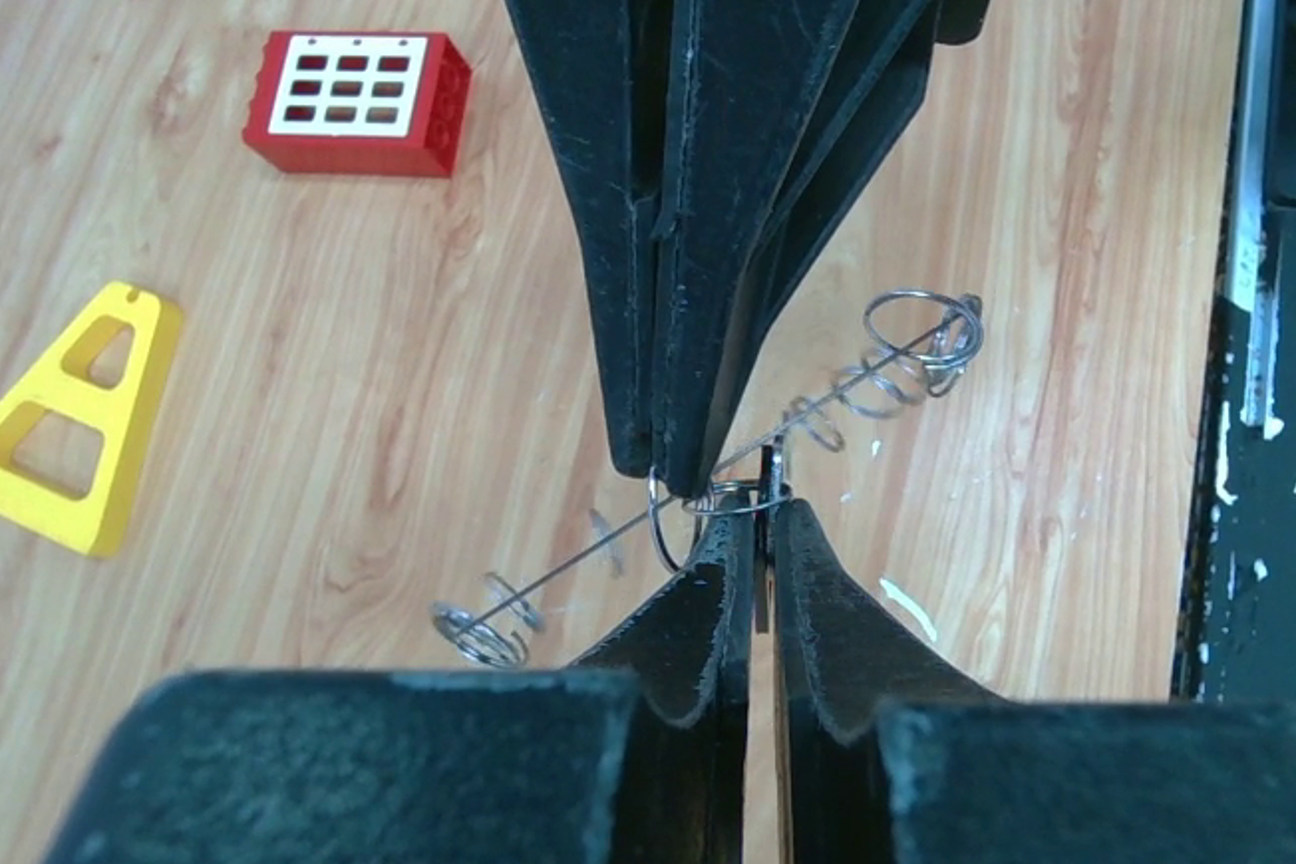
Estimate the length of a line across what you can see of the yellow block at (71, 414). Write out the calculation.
Physical size ≈ 12.4 cm
Opposite edges: (20, 525), (130, 287)
Size in pixels = √((130 − 20)² + (525 − 287)²) = 262 px
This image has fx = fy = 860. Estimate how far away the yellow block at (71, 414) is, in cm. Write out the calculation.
Distance = focal length × physical size / size in pixels = 860 × 12.4 / 262 = 40.7 cm
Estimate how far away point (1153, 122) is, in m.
0.412
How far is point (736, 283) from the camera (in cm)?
10.5
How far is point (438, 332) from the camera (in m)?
0.423
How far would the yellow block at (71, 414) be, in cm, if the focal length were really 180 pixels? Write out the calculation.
Distance = focal length × physical size / size in pixels = 180 × 12.4 / 262 = 8.5 cm
